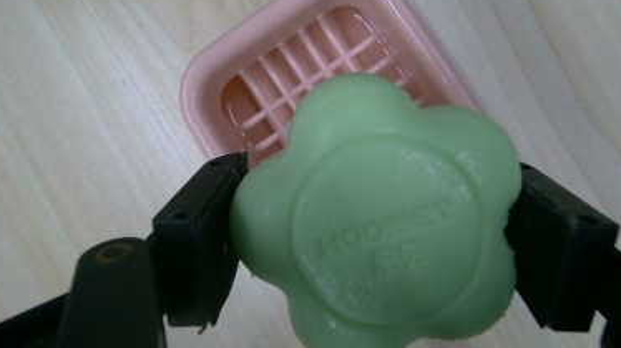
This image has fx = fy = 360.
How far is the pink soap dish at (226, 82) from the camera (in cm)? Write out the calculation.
Actual size ~ 8.5 cm
Edges: (181, 93), (426, 30)
Size in pixels = sqrt((426 - 181)**2 + (93 - 30)**2) = 253 px
Distance from the camera = focal length * actual size / size in pixels = 360 * 8.5 / 253 = 12.1 cm
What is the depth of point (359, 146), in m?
0.067
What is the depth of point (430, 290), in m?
0.069
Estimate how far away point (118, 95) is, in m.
0.158
